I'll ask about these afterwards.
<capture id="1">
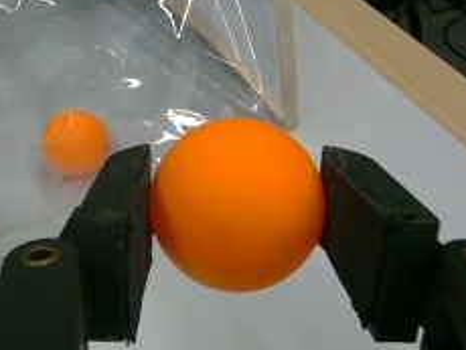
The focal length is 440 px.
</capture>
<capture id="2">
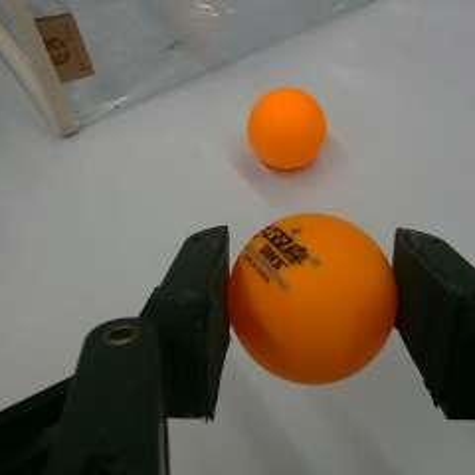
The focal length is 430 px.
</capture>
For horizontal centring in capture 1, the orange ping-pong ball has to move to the right.
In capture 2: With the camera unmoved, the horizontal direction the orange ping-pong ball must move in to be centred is left.
